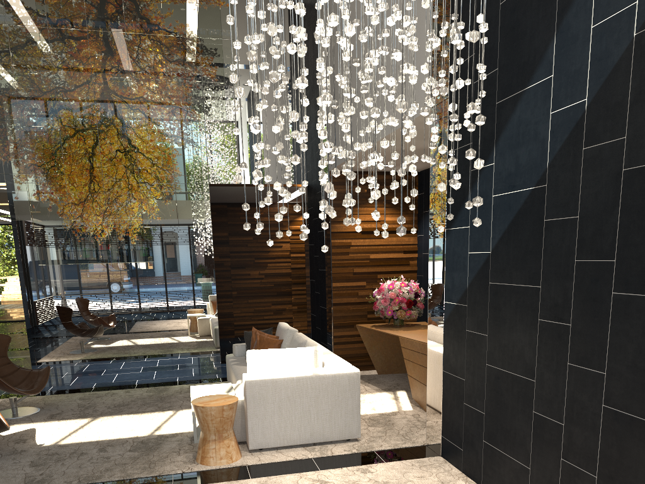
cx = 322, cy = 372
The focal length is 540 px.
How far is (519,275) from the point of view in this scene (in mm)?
3314

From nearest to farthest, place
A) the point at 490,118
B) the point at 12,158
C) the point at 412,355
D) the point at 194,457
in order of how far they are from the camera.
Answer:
the point at 490,118
the point at 194,457
the point at 412,355
the point at 12,158

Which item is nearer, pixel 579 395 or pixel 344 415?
pixel 579 395

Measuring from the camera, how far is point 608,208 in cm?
259

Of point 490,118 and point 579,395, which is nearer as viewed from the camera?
point 579,395

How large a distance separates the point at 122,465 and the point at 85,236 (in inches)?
156

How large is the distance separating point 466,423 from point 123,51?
6336 mm

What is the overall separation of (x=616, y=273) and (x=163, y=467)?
355 cm

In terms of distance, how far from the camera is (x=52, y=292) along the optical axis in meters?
8.05

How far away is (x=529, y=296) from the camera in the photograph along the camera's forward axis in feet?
10.6

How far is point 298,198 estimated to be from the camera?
10765mm

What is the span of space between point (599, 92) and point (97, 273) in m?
7.28

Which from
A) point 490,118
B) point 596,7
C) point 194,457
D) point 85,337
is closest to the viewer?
point 596,7

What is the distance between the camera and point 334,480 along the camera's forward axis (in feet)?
13.6

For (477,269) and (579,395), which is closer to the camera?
(579,395)

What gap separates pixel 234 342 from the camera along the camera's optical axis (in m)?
11.1

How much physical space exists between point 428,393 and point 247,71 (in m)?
6.09

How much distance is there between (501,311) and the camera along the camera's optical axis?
11.6ft

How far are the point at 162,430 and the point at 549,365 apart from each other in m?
3.81

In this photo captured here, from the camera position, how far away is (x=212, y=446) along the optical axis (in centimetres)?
450

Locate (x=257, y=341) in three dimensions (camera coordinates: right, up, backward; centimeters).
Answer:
(-78, 37, -654)

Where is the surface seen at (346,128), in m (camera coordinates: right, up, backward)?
(0.12, 1.20, -2.68)

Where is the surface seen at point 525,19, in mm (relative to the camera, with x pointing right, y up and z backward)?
(1150, 2003, -3085)
